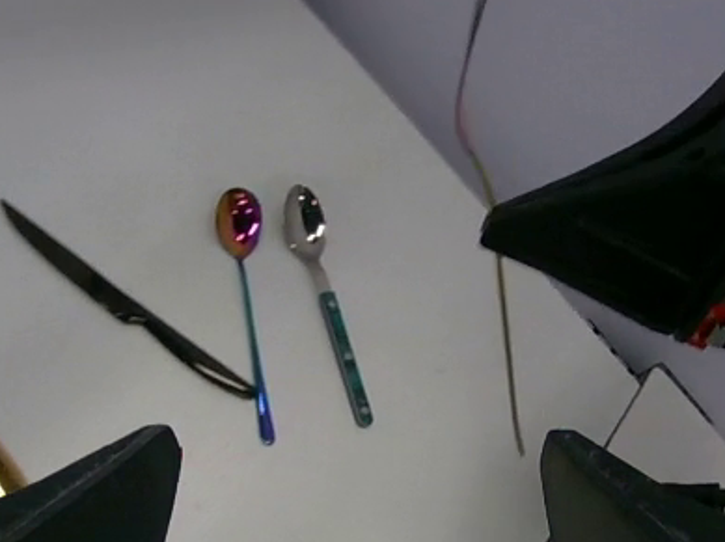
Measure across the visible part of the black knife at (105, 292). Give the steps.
True span ~ 20.1 cm
Edges: (7, 219), (247, 399)
Apparent span = sqrt((247 - 7)**2 + (399 - 219)**2) = 300 px
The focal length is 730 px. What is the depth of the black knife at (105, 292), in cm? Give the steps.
Depth = focal length * true span / apparent span = 730 * 20.1 / 300 = 48.9 cm
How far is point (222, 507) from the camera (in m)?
0.479
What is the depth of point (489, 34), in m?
0.729
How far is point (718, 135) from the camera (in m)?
0.238
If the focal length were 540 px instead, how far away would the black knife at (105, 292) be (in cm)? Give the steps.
Depth = focal length * true span / apparent span = 540 * 20.1 / 300 = 36.2 cm
